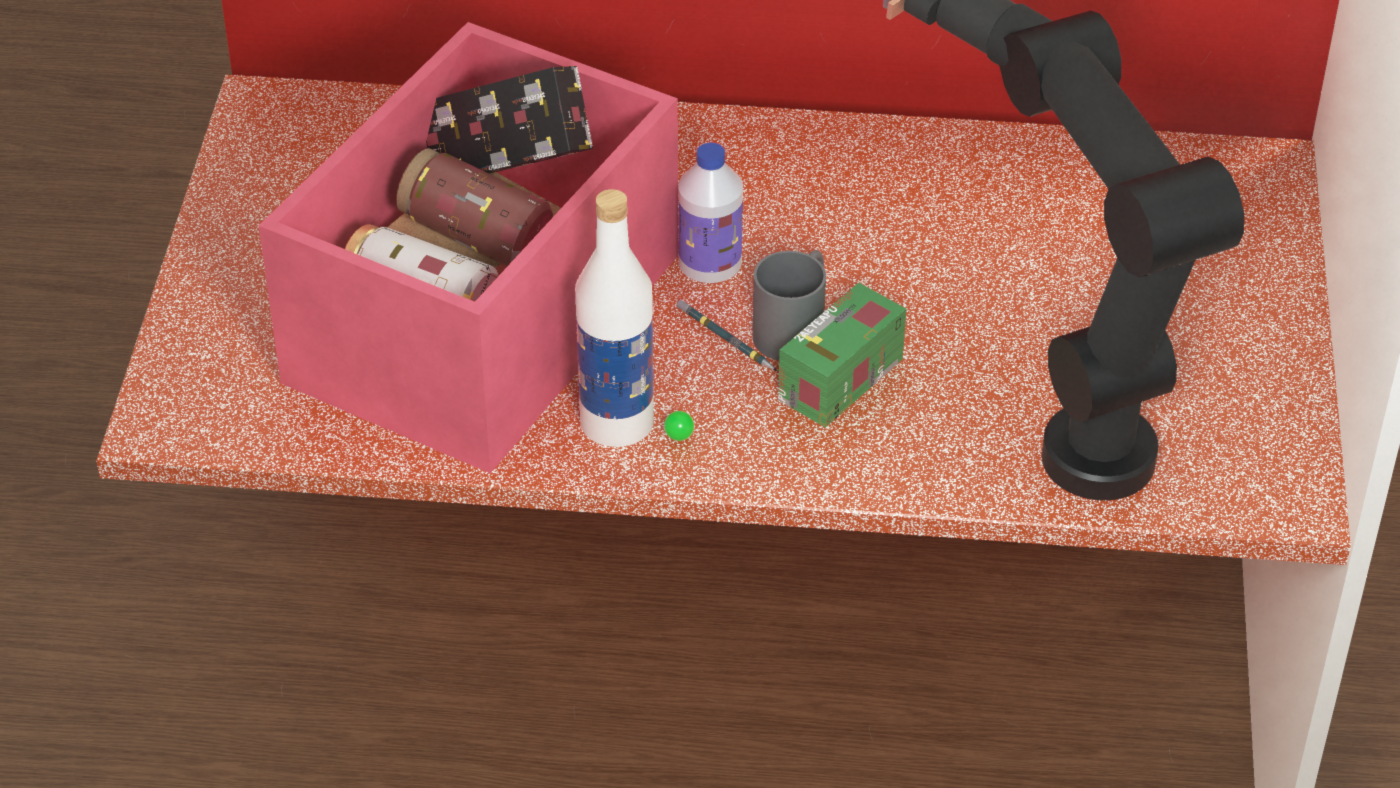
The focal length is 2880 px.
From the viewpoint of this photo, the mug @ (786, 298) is ten feet away.
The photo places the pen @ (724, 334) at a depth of ten feet.
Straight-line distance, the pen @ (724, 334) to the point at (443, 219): one foot.
